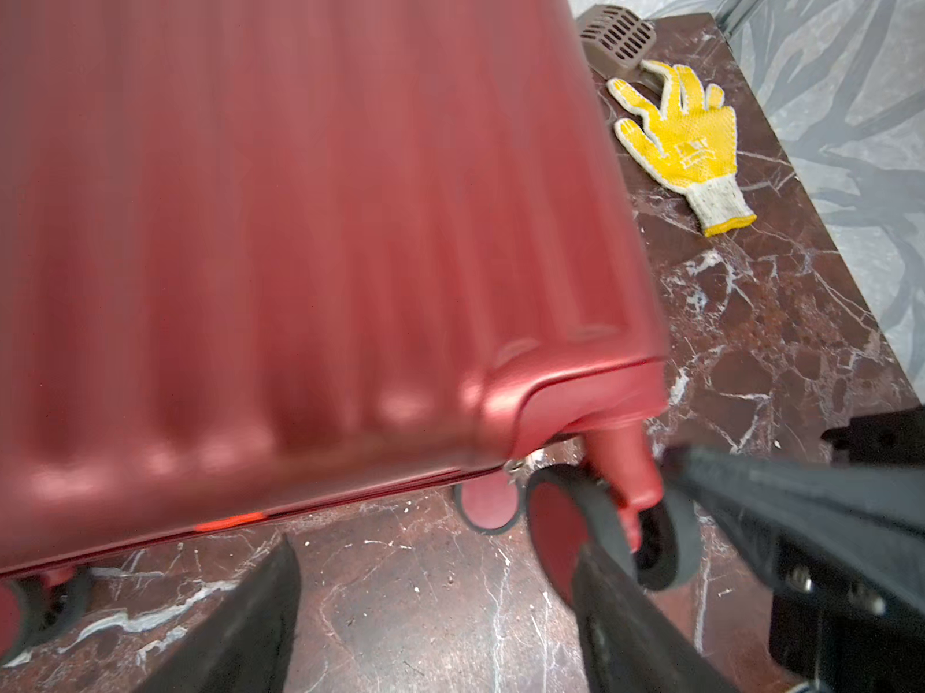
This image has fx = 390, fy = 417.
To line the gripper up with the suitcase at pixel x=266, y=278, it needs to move 5.3 cm to the left.
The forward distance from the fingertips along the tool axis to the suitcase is 5.6 cm.
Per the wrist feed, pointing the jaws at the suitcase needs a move up.
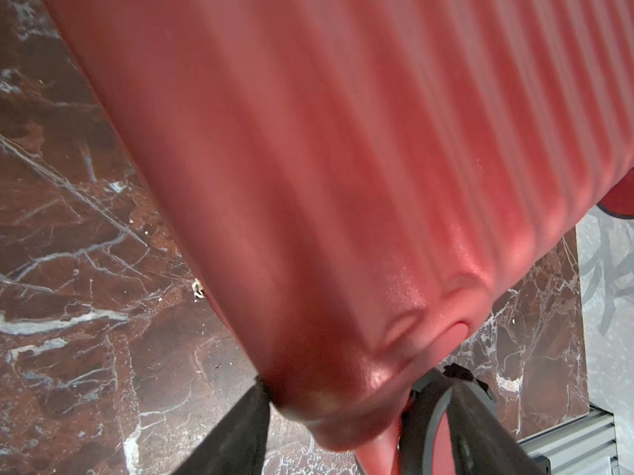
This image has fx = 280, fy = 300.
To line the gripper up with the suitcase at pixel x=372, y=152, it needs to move 0.5 cm to the right.
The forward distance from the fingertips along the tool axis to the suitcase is 3.6 cm.
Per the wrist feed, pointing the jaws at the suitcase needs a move up.
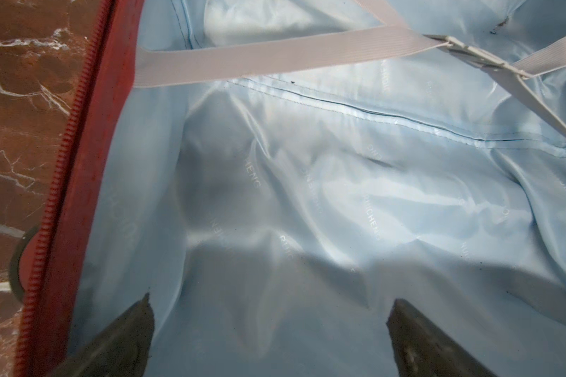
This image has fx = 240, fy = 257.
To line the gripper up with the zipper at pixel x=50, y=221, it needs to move 7.4 cm to the left.
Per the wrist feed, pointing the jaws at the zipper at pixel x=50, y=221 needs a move up.
